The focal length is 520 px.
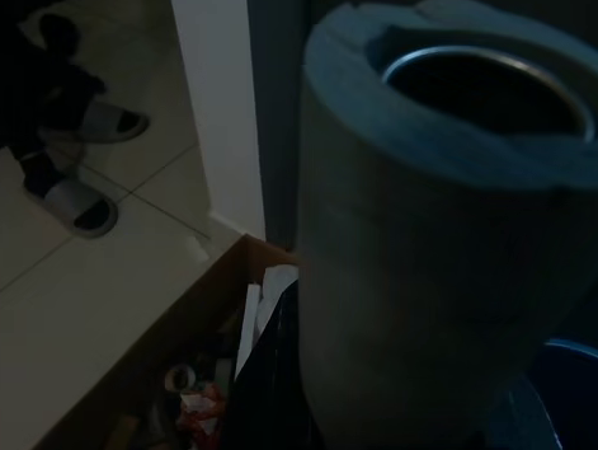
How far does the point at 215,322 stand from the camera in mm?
949

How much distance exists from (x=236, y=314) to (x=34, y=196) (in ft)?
2.029

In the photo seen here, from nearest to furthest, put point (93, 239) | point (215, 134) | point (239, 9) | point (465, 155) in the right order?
1. point (465, 155)
2. point (239, 9)
3. point (215, 134)
4. point (93, 239)

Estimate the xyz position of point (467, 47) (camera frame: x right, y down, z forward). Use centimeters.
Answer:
(2.0, -2.1, 6.0)

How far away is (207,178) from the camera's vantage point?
3.268 feet

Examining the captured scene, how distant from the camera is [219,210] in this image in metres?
1.057

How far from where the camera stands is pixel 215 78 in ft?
2.589

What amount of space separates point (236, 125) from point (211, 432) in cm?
46.8

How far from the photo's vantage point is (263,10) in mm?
682

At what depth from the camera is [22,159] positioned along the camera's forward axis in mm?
1186

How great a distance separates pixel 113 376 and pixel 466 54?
0.819 m

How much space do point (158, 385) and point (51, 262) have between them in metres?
0.456

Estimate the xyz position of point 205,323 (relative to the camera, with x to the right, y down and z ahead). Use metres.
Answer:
(-0.164, 0.172, 0.926)

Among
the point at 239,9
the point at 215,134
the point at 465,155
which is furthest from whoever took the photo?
the point at 215,134

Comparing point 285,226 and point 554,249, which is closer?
point 554,249

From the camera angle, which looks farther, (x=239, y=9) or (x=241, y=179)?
(x=241, y=179)

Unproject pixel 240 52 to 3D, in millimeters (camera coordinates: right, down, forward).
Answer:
(-82, -240, 721)

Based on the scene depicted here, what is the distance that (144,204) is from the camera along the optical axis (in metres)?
1.252

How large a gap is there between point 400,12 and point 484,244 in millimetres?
33

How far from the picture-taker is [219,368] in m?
0.881

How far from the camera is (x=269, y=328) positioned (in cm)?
7.8

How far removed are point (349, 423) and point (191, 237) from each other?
1.145 m

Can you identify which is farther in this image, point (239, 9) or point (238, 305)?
point (238, 305)
